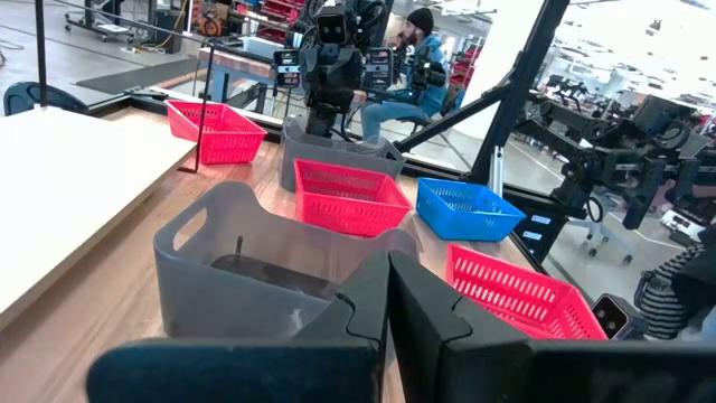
[request] Of the red basket located at (351, 202) and the grey basket located at (219, 303), which do my fingertips lie closer to?
[reply] The grey basket
